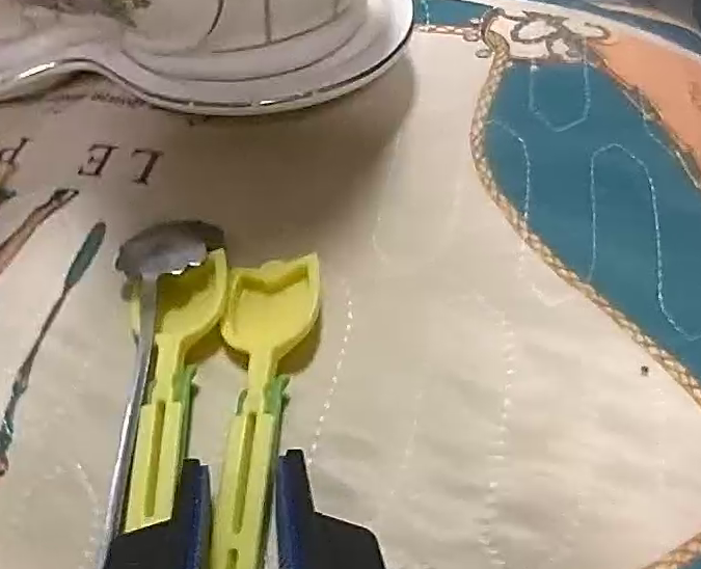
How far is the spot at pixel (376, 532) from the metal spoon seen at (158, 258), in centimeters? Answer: Approximately 8.1 cm
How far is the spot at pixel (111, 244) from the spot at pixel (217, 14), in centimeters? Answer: Approximately 6.7 cm
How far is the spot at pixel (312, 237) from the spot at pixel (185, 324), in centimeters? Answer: Approximately 4.1 cm
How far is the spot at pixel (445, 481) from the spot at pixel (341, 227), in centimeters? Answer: Approximately 7.1 cm
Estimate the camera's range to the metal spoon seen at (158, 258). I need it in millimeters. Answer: Approximately 149 mm
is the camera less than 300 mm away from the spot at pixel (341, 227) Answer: Yes
